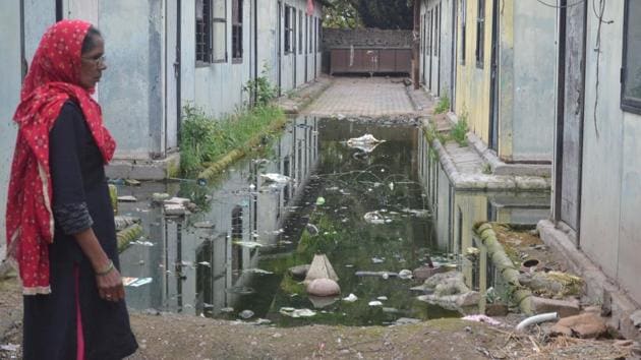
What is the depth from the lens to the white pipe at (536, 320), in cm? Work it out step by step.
Edges: (515, 327), (557, 313)
Actual span parallel to the image plane ~ 28.1 cm
Span in pixels = sqrt((557 - 515)**2 + (327 - 313)**2) = 44 px
Focal length ~ 1010 px
Depth = focal length * actual span / span in pixels = 1010 * 28.1 / 44 = 645.0 cm
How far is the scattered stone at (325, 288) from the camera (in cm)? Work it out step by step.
Edges: (306, 287), (340, 287)
Actual span parallel to the image plane ~ 26.0 cm
Span in pixels = 340 - 306 = 34 px
Depth = focal length * actual span / span in pixels = 1010 * 26.0 / 34 = 772.4 cm
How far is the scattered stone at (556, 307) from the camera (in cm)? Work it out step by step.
Edges: (531, 305), (580, 310)
Actual span parallel to the image plane ~ 32.4 cm
Span in pixels = sqrt((580 - 531)**2 + (310 - 305)**2) = 49 px
Depth = focal length * actual span / span in pixels = 1010 * 32.4 / 49 = 667.8 cm
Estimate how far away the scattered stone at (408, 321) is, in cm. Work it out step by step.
Edges: (393, 322), (420, 320)
Actual span parallel to the image plane ~ 19.3 cm
Span in pixels = sqrt((420 - 393)**2 + (322 - 320)**2) = 27 px
Depth = focal length * actual span / span in pixels = 1010 * 19.3 / 27 = 722.0 cm
